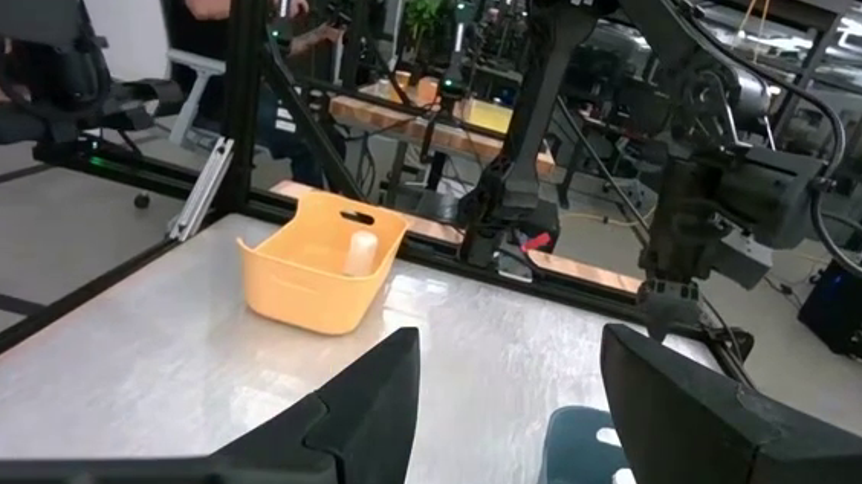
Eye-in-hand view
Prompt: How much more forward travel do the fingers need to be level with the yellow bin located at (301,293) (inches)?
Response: Approximately 13.6 inches

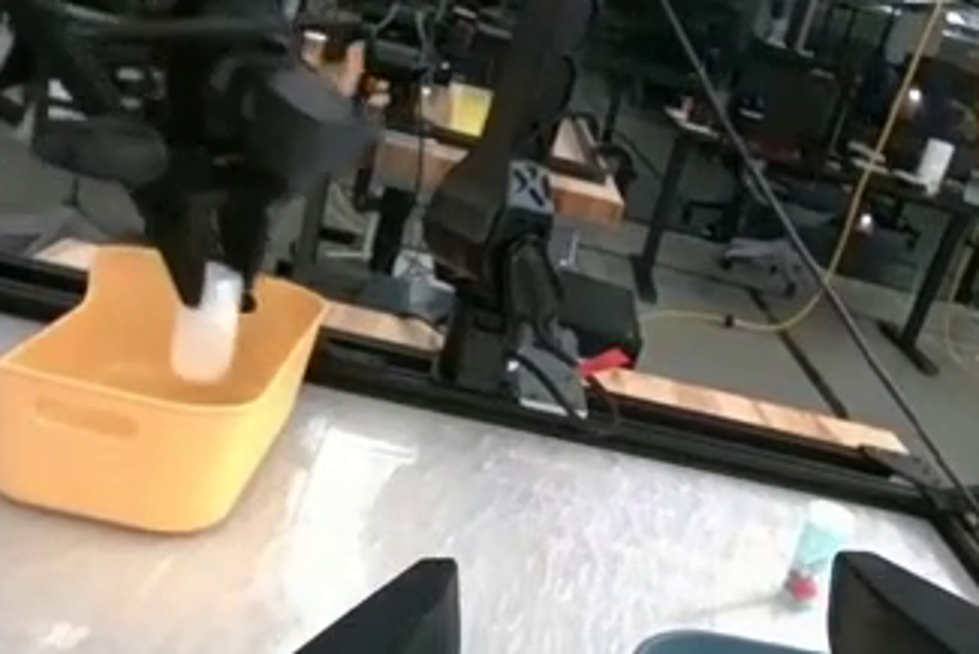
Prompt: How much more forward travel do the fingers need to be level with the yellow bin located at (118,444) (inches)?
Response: Approximately 12.6 inches

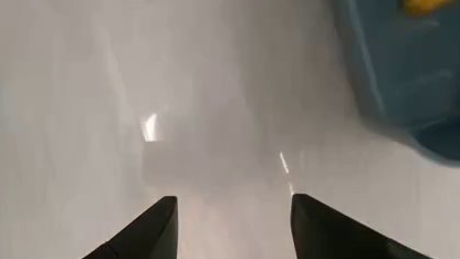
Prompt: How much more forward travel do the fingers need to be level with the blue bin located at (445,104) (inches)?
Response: Approximately 6.3 inches

